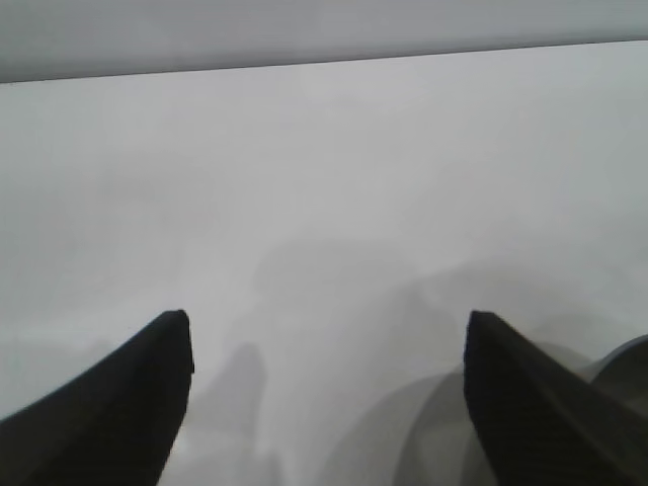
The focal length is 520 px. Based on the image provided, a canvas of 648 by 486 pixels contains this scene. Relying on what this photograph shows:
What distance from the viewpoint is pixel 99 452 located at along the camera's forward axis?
0.253ft

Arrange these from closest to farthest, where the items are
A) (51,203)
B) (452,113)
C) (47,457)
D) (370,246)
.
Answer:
1. (47,457)
2. (51,203)
3. (370,246)
4. (452,113)

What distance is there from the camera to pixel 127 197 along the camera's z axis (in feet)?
0.88

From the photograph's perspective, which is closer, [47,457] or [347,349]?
[47,457]

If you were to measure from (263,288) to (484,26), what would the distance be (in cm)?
29.3

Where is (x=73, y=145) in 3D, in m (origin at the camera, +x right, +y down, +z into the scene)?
(-0.131, -0.043, 0.267)

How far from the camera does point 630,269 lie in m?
0.40

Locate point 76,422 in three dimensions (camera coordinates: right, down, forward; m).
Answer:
(-0.036, 0.028, 0.075)

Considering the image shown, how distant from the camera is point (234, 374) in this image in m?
0.26

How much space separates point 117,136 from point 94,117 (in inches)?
0.59

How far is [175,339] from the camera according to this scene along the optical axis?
109 mm

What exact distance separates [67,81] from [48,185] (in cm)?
6.2

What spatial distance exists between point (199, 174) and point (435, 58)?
0.22m

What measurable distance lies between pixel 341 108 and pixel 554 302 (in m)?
0.20

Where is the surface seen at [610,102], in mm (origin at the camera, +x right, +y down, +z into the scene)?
(254, -115, 479)

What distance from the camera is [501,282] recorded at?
13.70 inches

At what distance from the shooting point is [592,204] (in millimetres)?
412

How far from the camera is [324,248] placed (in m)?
0.30

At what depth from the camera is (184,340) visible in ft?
0.38

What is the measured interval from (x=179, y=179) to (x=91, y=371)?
0.664ft

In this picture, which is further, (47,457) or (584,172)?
(584,172)

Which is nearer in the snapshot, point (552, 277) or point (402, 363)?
point (402, 363)

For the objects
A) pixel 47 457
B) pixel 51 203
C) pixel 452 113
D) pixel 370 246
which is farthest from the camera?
pixel 452 113
